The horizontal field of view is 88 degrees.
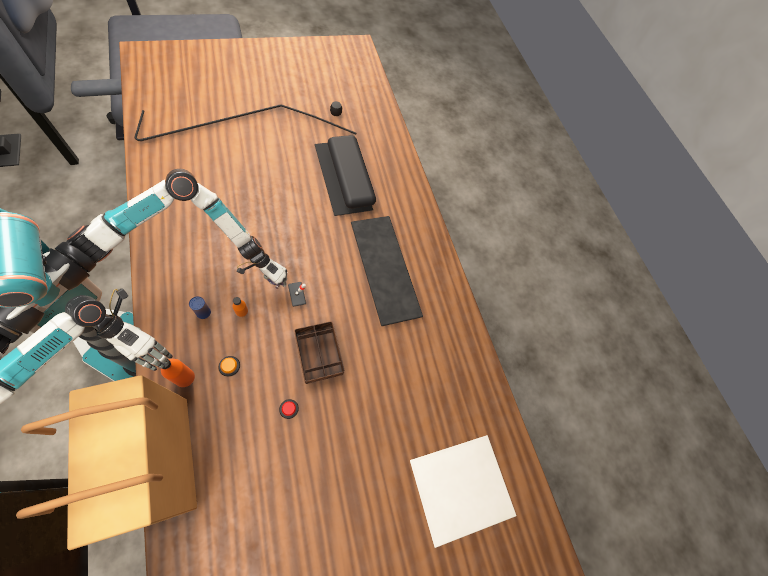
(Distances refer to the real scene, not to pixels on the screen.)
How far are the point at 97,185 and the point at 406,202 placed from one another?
2128 mm

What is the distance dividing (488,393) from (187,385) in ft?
3.962

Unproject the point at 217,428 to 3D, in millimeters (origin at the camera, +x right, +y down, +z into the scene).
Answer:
(-617, 521, 1462)

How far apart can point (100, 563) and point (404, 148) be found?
8.299ft

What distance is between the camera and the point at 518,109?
3.624m

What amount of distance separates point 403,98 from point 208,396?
9.699 ft

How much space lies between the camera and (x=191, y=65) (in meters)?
2.183

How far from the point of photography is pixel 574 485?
7.619 ft

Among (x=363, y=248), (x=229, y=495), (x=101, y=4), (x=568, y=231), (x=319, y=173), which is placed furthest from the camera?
(x=101, y=4)

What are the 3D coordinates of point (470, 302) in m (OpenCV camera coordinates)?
(0.406, 0.068, 1.850)

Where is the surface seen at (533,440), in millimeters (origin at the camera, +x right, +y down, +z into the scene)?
(908, 926, 2393)

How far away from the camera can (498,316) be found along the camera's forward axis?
2.705 m

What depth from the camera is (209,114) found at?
2062 millimetres

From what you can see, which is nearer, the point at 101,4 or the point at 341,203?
the point at 341,203

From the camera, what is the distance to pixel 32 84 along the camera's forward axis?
2026 mm

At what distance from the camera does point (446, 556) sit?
55.51 inches

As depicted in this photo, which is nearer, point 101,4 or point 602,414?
point 602,414

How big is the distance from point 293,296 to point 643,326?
8.411 feet

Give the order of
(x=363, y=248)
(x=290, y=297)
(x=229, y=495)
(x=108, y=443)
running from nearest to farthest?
(x=108, y=443) < (x=229, y=495) < (x=290, y=297) < (x=363, y=248)

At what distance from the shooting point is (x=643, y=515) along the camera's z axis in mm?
2315

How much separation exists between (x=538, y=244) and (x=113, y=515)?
289.9 cm

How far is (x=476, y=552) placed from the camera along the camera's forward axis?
1.430 metres

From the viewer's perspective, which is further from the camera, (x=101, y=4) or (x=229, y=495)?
(x=101, y=4)
